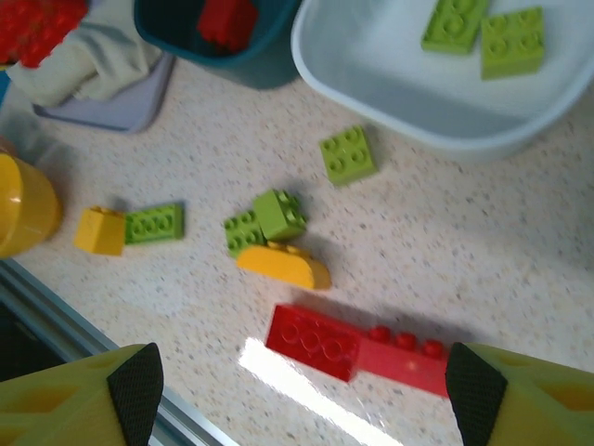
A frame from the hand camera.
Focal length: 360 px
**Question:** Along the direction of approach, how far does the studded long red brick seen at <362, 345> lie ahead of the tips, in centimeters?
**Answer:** The forward offset of the studded long red brick seen at <362, 345> from the gripper's fingertips along the approach axis is 9.3 cm.

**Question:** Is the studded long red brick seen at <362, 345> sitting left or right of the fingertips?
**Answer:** The side of the gripper that the studded long red brick seen at <362, 345> is on is the right.

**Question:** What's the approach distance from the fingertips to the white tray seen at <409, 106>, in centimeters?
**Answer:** Along where the gripper points, the separation between its tips and the white tray seen at <409, 106> is 19.5 cm.

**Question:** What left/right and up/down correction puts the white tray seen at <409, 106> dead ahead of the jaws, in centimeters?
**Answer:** To center the white tray seen at <409, 106> on the tool axis, the gripper moves 7.5 cm to the right and 3.6 cm up.

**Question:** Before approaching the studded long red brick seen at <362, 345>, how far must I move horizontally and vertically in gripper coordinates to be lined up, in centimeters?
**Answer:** The sideways and vertical offset from the gripper's axis to the studded long red brick seen at <362, 345> is 3.6 cm to the right and 8.5 cm down.

